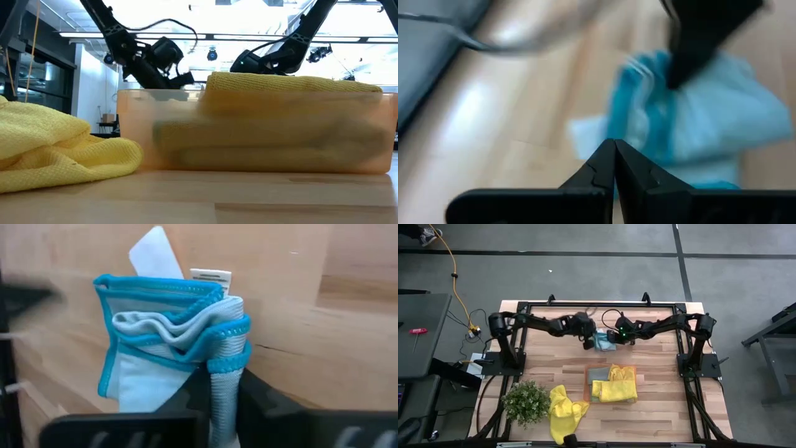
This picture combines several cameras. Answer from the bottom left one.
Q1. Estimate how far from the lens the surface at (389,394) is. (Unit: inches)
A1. 3 in

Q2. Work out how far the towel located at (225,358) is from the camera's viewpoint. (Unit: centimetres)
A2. 8 cm

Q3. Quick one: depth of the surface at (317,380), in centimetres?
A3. 8 cm

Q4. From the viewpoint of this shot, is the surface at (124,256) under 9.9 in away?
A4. Yes

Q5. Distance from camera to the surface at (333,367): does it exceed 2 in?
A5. Yes

